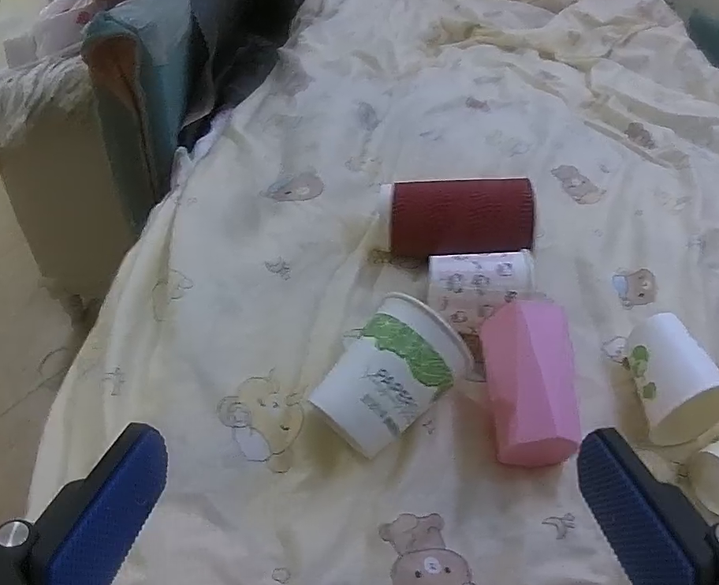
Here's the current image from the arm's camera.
Locate a pink faceted cup and estimate the distance from the camera (millimeters).
Answer: (530, 391), 274 millimetres
whats closer to the camera the bear-print duvet at (446, 581) or the point at (601, 268)
Answer: The bear-print duvet at (446, 581).
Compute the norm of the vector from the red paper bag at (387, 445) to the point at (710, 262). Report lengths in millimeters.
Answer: No red paper bag visible.
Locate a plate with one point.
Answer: Not in view.
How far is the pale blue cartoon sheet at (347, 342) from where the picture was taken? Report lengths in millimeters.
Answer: No pale blue cartoon sheet in view.
